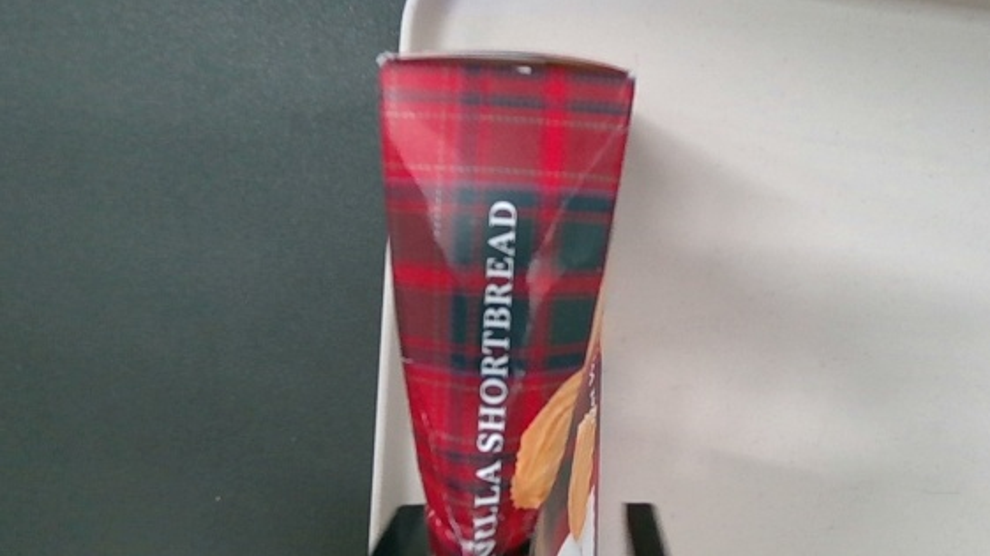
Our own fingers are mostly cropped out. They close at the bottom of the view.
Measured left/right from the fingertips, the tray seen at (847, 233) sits 10.3 cm to the right.
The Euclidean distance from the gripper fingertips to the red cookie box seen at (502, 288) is 8.0 cm.
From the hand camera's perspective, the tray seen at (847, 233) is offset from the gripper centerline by 6.7 cm up.
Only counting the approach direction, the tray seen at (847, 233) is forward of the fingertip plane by 6.9 cm.
